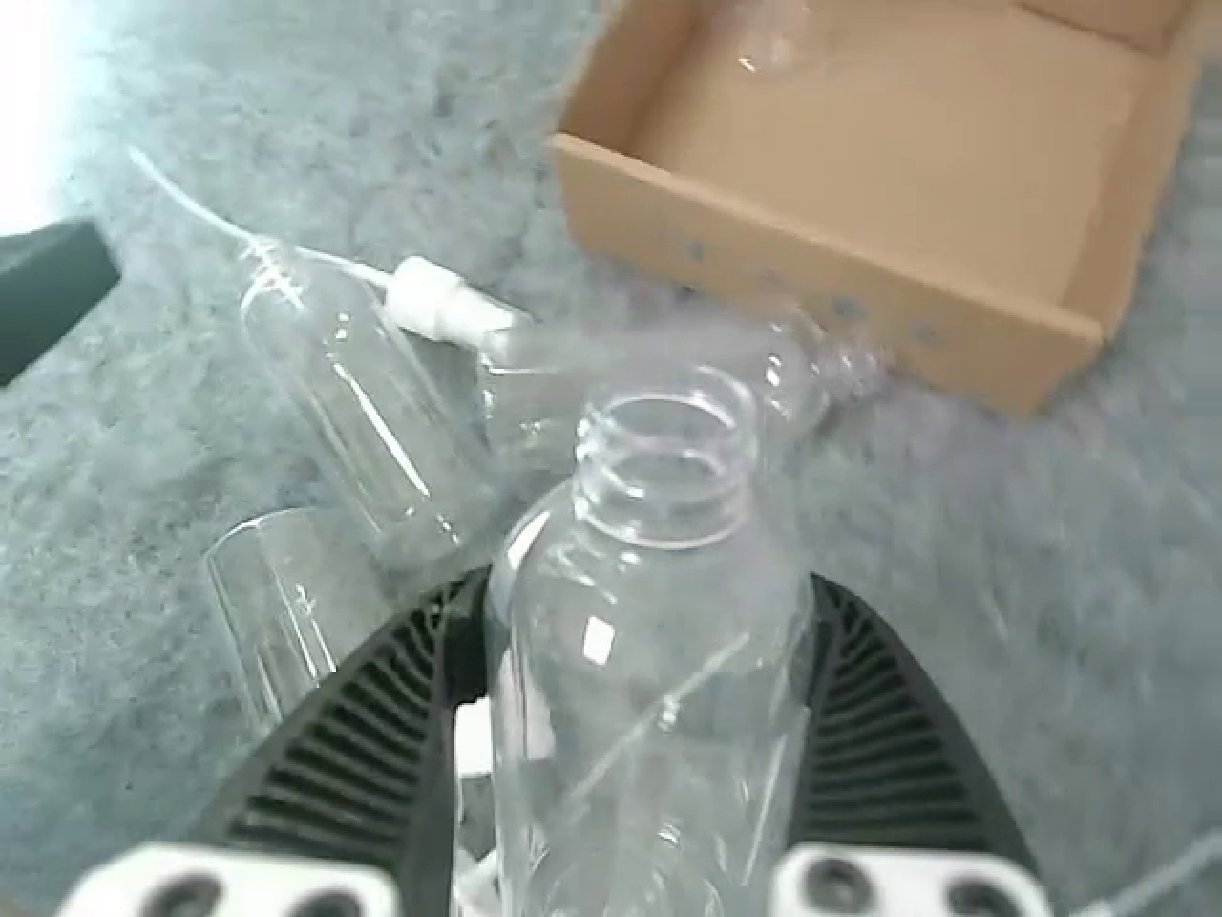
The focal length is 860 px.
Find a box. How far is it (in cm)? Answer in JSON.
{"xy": [821, 268], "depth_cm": 24.9}
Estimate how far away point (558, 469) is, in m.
0.278
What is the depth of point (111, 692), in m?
0.260
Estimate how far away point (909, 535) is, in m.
0.267
